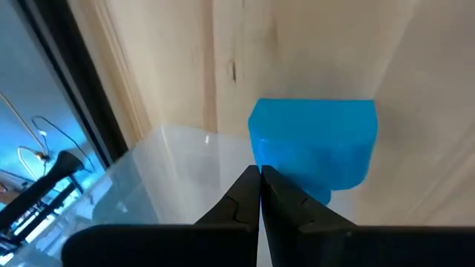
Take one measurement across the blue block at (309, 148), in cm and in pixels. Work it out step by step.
True size: about 5.3 cm
Endpoints: (253, 148), (372, 150)
Size in pixels = sqrt((372 - 253)^2 + (150 - 148)^2) = 119 px
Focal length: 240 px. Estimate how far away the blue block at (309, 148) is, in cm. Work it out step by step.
Distance = focal length * true size / size in pixels = 240 * 5.3 / 119 = 10.7 cm
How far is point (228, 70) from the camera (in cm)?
14.0
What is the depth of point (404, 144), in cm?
13.3
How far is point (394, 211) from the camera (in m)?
0.17
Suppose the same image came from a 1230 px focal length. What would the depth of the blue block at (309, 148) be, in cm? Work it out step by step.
Distance = focal length * true size / size in pixels = 1230 * 5.3 / 119 = 54.8 cm
